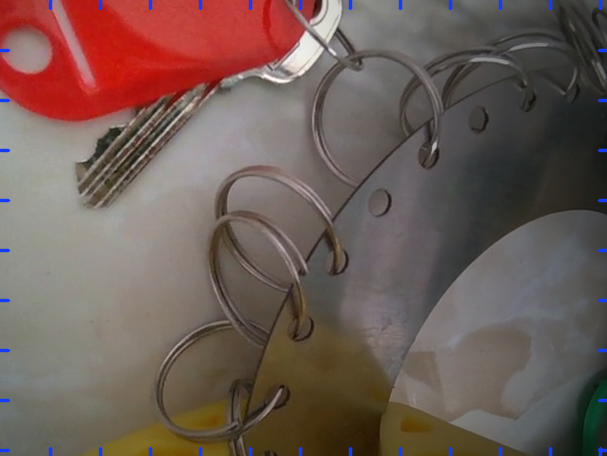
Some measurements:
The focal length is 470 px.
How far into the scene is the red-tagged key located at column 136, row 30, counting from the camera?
Approximately 6.9 centimetres
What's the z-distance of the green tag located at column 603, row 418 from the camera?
Approximately 13.4 centimetres
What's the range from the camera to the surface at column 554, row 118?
Approximately 8.5 centimetres
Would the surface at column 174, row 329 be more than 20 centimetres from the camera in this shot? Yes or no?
No
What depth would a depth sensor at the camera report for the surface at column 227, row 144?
Approximately 7.9 centimetres
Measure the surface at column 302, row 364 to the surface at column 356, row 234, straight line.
Approximately 2.3 centimetres
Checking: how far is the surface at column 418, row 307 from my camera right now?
Approximately 8.1 centimetres
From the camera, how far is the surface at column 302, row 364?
Approximately 7.5 centimetres
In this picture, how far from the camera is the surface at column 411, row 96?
Approximately 9.0 centimetres
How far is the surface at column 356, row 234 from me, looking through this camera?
Approximately 7.5 centimetres
